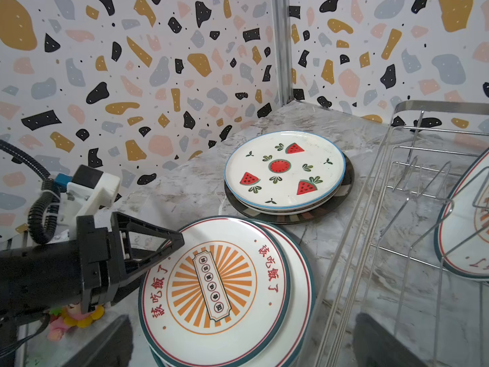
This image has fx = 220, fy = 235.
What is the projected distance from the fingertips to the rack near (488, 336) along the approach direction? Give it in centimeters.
The rack near (488, 336) is 7.1 cm ahead.
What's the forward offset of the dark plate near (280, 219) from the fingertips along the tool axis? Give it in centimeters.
Approximately 22.1 cm.
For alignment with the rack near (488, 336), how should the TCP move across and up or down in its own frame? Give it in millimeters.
It's 235 mm right and 119 mm down in the gripper's frame.
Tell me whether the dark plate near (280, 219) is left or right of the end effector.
I'd say right.
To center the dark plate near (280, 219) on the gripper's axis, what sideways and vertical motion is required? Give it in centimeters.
Go 5.8 cm right and 8.9 cm down.
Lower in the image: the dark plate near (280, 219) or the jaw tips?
In the image, the jaw tips appear lower than the dark plate near (280, 219).
